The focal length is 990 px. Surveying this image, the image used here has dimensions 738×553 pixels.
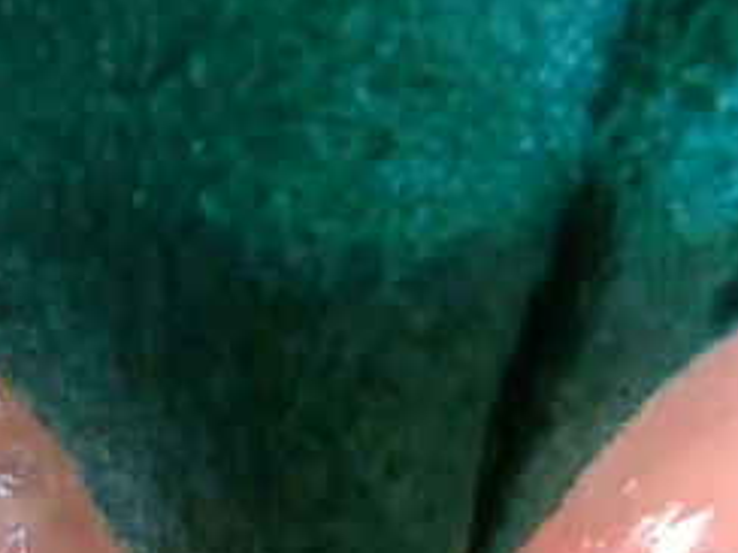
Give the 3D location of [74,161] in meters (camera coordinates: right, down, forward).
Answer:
(-0.018, -0.007, 0.060)

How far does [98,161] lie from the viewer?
0.060m

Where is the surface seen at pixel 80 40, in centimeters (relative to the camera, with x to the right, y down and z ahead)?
(-1.7, -1.4, 5.6)

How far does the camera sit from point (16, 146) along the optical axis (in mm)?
60

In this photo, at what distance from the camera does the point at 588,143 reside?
0.208ft

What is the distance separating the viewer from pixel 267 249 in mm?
62

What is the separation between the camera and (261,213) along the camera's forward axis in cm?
6.1

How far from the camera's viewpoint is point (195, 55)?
0.056 meters

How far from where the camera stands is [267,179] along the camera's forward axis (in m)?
0.060

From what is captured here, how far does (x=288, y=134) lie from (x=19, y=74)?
0.65 inches

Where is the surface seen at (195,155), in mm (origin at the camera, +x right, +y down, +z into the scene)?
(-11, -7, 59)

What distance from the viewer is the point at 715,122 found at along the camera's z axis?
2.52 inches

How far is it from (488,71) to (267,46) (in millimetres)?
13

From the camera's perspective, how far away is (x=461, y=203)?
6.3cm
